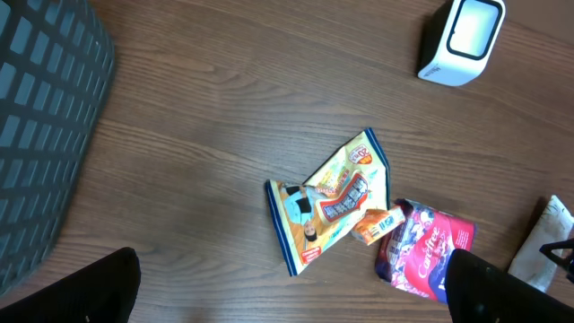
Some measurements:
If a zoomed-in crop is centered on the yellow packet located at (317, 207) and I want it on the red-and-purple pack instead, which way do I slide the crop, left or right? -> right
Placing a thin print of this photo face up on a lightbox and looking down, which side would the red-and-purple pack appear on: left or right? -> right
